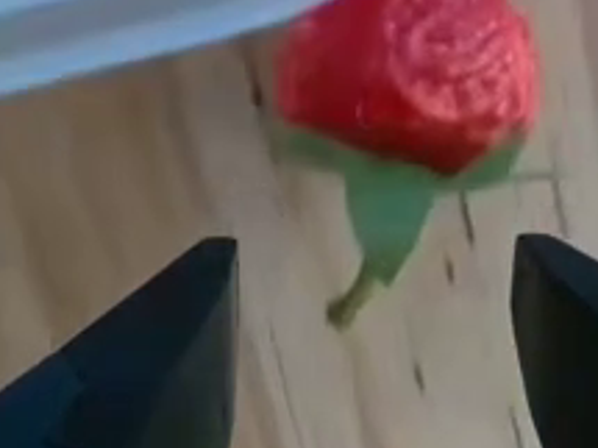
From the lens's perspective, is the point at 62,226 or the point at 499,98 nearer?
the point at 499,98

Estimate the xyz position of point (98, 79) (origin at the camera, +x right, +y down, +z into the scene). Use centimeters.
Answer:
(-2.9, -2.1, 13.1)

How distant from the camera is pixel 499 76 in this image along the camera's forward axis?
96 millimetres

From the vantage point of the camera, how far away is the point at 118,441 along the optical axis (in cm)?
6.3

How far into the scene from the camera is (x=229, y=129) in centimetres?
13.3

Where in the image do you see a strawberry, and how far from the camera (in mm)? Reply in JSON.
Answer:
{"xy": [415, 59], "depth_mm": 95}

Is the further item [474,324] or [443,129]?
[474,324]

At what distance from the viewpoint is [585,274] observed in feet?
0.308

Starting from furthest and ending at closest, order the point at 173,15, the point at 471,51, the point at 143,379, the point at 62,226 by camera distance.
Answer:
the point at 62,226 → the point at 173,15 → the point at 471,51 → the point at 143,379

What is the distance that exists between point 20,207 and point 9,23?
30mm

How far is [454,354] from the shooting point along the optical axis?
0.146m

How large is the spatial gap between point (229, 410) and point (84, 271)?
53 mm

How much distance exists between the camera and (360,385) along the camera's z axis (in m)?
0.150

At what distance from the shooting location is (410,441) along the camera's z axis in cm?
15.3

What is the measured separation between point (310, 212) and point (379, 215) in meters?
0.035

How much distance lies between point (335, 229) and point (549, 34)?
43mm

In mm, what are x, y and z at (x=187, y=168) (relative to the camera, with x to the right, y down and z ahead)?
(-17, -9, 136)

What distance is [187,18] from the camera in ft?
0.396
